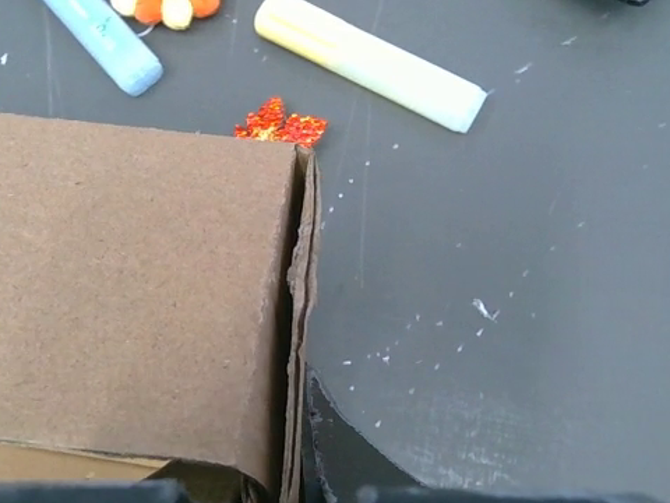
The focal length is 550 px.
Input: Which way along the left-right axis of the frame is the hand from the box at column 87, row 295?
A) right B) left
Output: A
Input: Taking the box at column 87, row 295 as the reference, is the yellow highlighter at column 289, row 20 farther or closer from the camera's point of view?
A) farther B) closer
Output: A
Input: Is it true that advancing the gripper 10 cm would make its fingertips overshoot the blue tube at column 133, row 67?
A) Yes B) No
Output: B
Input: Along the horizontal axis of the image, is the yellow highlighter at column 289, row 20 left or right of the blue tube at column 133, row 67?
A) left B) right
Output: B
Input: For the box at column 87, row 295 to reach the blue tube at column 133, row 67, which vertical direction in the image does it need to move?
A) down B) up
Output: B
